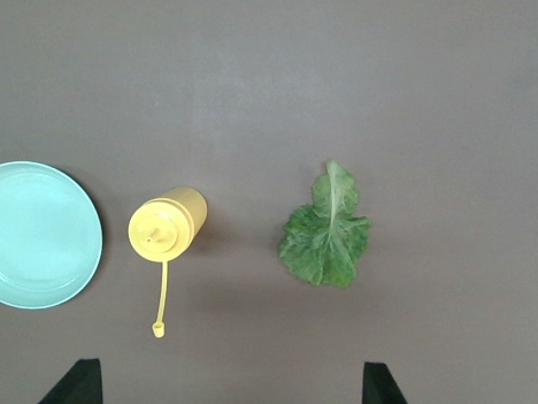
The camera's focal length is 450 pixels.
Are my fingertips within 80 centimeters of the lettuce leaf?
yes
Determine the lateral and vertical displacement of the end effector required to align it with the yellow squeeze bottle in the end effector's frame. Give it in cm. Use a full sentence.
Lining the jaws up with the yellow squeeze bottle requires a translation of 8.5 centimeters left and 1.4 centimeters up.
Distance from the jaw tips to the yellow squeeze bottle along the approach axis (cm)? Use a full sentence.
The axial distance from the jaws to the yellow squeeze bottle is 27.3 centimeters.
